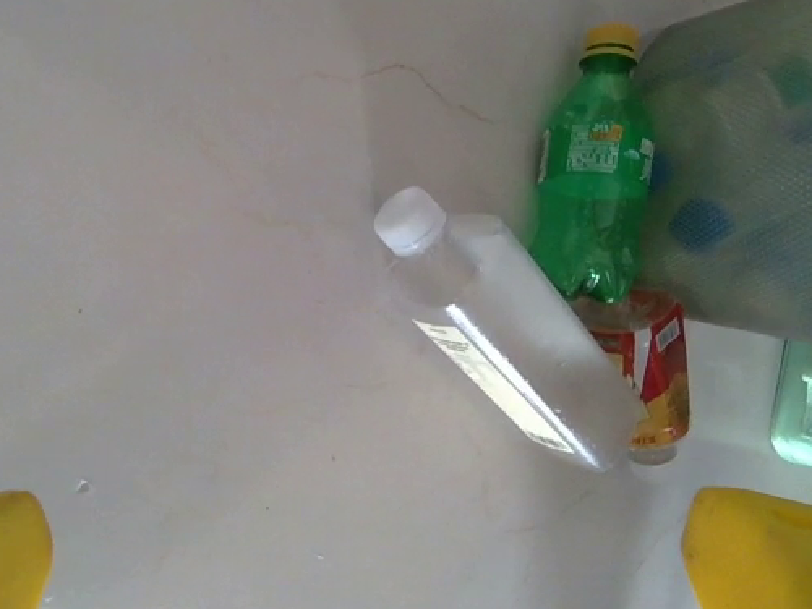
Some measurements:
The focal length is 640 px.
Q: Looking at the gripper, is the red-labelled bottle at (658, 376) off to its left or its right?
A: right
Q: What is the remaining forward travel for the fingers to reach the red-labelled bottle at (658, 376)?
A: about 25.4 centimeters
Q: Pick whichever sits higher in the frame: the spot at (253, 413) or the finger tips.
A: the spot at (253, 413)
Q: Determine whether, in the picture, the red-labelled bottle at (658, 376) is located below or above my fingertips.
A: above
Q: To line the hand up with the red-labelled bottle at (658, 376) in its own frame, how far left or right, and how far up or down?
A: right: 18.1 centimeters / down: 14.4 centimeters
